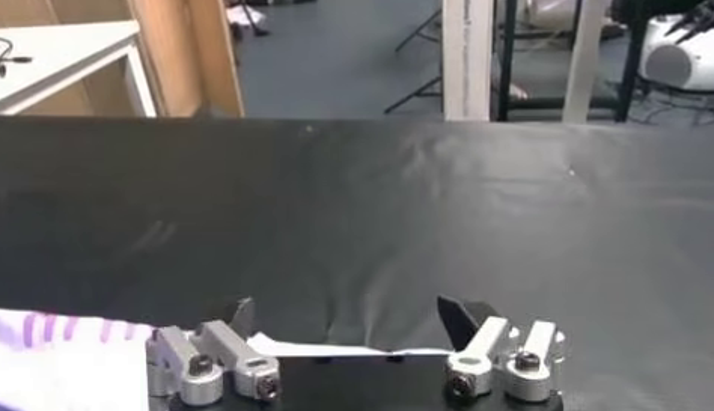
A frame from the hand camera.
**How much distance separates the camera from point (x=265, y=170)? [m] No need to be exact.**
Roughly 0.5 m

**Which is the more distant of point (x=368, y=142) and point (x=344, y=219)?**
Point (x=368, y=142)

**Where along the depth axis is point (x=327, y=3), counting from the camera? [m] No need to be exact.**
Roughly 4.7 m

